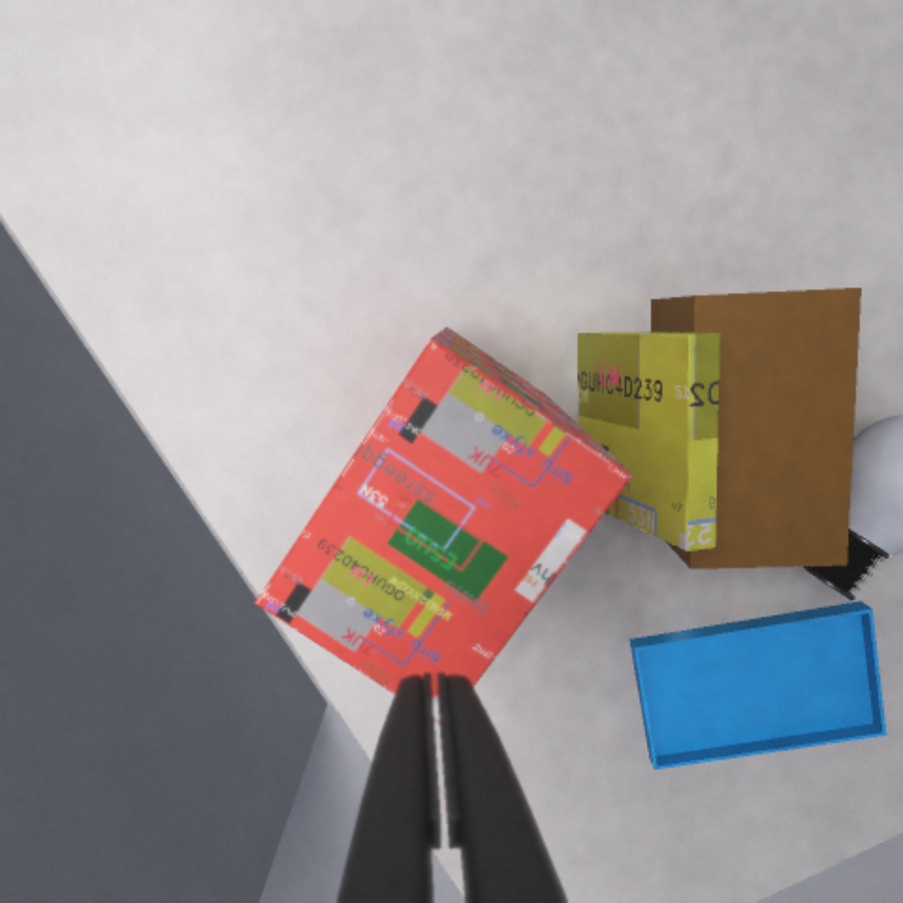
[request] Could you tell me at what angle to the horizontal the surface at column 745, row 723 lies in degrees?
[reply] 0 degrees.
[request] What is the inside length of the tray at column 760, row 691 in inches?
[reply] 4.4 inches.
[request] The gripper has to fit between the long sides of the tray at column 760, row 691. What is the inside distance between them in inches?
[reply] 2.5 inches.
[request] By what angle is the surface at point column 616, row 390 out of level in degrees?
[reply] 71 degrees.
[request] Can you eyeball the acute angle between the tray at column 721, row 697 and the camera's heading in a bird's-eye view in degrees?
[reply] 75 degrees.
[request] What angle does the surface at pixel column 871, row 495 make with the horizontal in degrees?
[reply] 58 degrees.
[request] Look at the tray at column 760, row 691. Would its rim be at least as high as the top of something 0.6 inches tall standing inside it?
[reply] No.
